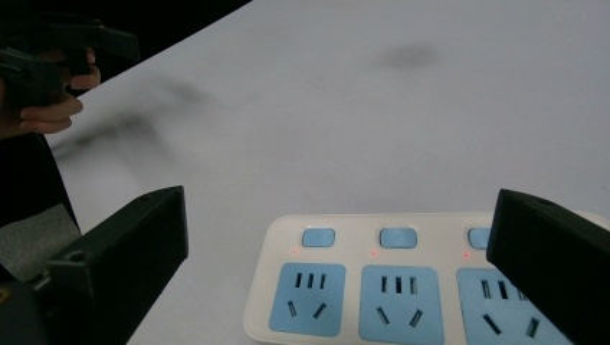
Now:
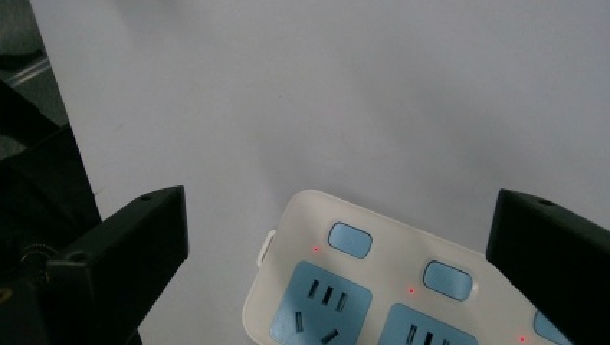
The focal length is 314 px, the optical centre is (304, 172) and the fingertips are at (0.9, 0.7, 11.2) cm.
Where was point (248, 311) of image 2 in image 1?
[248, 314]
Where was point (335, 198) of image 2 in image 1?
[301, 216]
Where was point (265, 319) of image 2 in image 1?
[264, 316]
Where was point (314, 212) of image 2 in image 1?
[288, 229]
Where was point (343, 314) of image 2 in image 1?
[326, 289]
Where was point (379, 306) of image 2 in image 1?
[352, 273]
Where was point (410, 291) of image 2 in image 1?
[373, 254]
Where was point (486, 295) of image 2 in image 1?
[430, 237]
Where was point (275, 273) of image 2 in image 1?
[266, 279]
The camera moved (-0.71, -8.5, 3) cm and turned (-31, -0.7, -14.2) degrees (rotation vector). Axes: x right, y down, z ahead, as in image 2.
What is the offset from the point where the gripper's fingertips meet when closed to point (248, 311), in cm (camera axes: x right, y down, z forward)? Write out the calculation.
Same point in image 1: (248, 314)
Lens distortion: small
Corrected for the turn = (248, 314) rotated by (31, 0.7, 14.2) degrees = (246, 121)
Disparity in y = 121 − 311 = -190 px
Pixels from centre = 121 − 172 = -51 px
Depth = (focal length × move down − pixels from centre × move ahead) ÷ disparity = (314 × (-8.5) − (-51) × 3) ÷ (-190) = (-2669 − (-153)) ÷ (-190) = -2516 ÷ (-190) = 13.2 cm
Right of the camera = (x − centre x) × depth ÷ focal length = (248 − 304) × 13.2 ÷ 314 = -2.4 cm
Down from the camera = (y − centre y) × depth ÷ focal length = (311 − 172) × 13.2 ÷ 314 = 5.8 cm
From the fingertips = (right, down, depth) − fingertips = (-2.4, 5.8, 13.2) − (0.9, 0.7, 11.2) = (-3.3, 5.1, 2.0) cm
Between the fingers? no
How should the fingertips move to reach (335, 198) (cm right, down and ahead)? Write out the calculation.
Same point in image 1: (301, 216)
Lens distortion: small
Corrected for the turn = (301, 216) rotated by (31, 0.7, 14.2) degrees = (316, 39)
Disparity in y = 39 − 198 = -159 px
Pixels from centre = 39 − 172 = -133 px
Depth = (focal length × move down − pixels from centre × move ahead) ÷ disparity = (314 × (-8.5) − (-133) × 3) ÷ (-159) = (-2669 − (-399)) ÷ (-159) = -2270 ÷ (-159) = 14.3 cm
Right of the camera = (x − centre x) × depth ÷ focal length = (335 − 304) × 14.3 ÷ 314 = 1.4 cm
Down from the camera = (y − centre y) × depth ÷ focal length = (198 − 172) × 14.3 ÷ 314 = 1.2 cm
From the fingertips = (right, down, depth) − fingertips = (1.4, 1.2, 14.3) − (0.9, 0.7, 11.2) = (0.5, 0.5, 3.1) cm
Between the fingers? no
